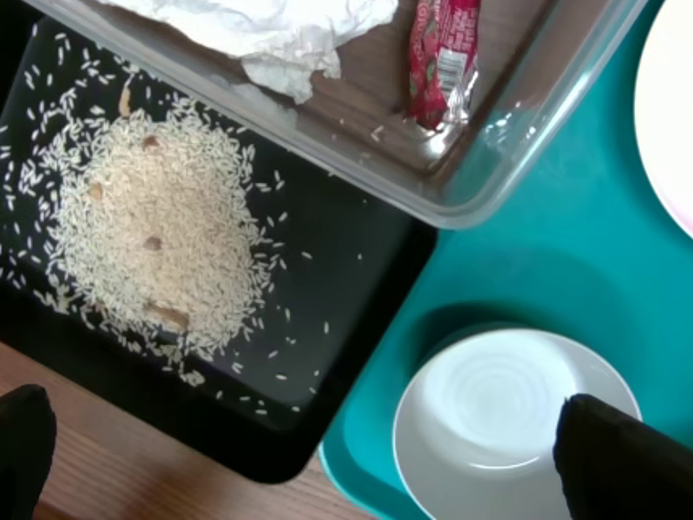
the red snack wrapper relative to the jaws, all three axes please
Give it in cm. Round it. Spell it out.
Right by six centimetres, up by four centimetres, forward by eighteen centimetres
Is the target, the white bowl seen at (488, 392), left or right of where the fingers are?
Right
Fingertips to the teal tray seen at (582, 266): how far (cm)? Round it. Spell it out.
Twenty-five centimetres
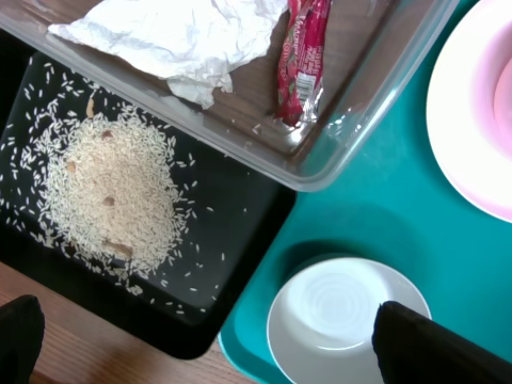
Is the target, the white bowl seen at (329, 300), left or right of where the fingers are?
Right
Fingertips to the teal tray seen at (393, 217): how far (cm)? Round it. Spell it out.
Twenty-five centimetres
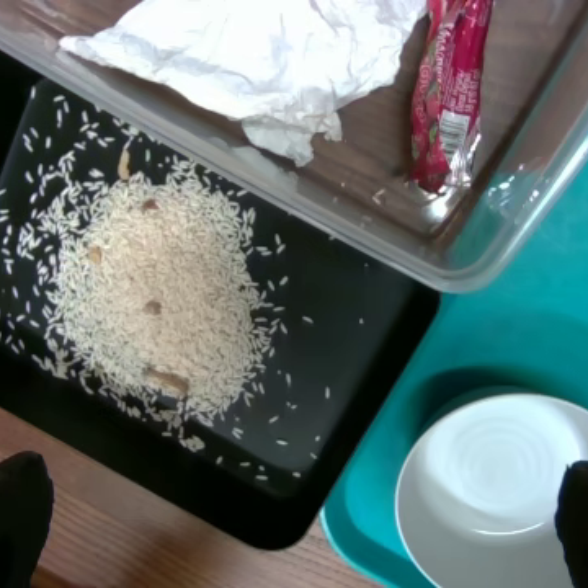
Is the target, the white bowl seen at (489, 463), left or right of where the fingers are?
Right
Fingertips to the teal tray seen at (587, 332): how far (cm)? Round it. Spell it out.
Twenty-five centimetres
